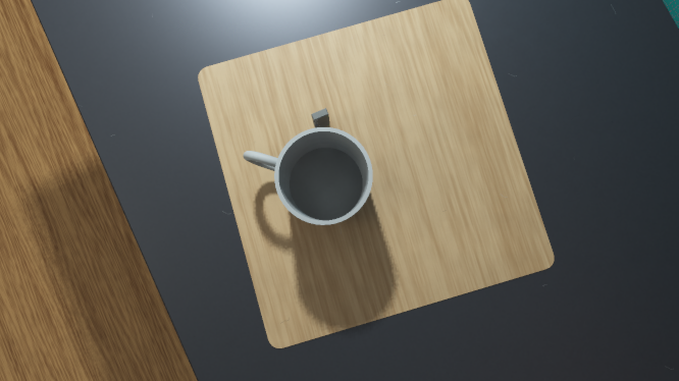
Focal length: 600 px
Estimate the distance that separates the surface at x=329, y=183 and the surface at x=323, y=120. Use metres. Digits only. 0.075
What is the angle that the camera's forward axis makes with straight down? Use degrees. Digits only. 5
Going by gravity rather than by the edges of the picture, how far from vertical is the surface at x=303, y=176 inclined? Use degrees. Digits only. 90
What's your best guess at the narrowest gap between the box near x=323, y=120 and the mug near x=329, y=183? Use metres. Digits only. 0.016
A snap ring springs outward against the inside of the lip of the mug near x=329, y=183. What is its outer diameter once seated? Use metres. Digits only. 0.090
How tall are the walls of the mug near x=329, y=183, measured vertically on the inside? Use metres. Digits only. 0.090
